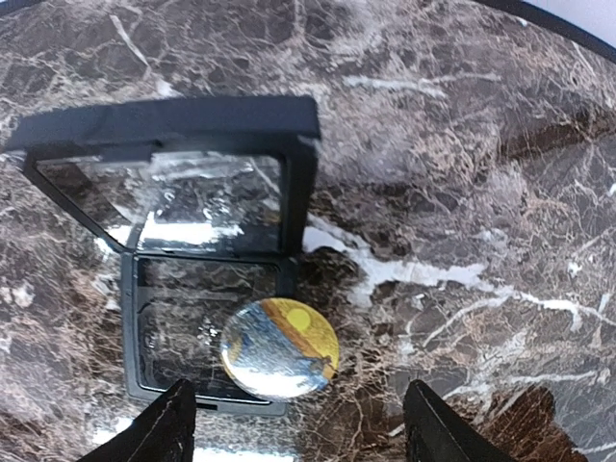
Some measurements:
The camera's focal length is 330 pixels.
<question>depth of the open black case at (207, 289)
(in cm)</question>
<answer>12.8 cm</answer>
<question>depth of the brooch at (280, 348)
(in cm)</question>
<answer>11.3 cm</answer>
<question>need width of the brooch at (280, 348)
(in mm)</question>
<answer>43 mm</answer>
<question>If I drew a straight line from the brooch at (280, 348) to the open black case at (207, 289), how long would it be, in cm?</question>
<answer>3.8 cm</answer>
